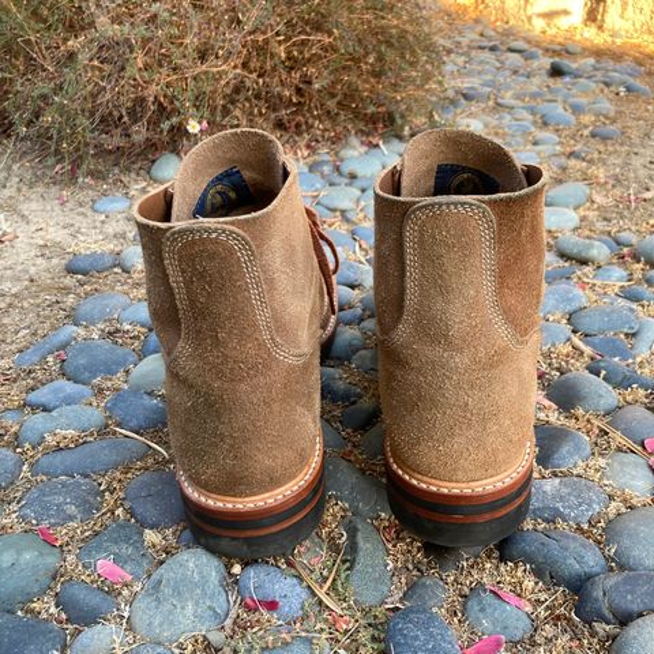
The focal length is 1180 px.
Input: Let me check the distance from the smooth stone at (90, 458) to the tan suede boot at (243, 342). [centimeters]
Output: Somewhere around 18.2 cm.
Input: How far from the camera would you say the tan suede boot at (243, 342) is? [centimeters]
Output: Estimated at 57.5 cm.
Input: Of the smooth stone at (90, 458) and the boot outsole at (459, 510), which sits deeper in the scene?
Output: It would be the smooth stone.
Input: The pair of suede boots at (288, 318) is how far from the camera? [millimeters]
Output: Around 595 mm.
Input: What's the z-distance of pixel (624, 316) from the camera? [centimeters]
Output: Pixel (624, 316) sits about 83.8 cm away.
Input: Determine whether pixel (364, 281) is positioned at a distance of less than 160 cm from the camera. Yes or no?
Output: yes
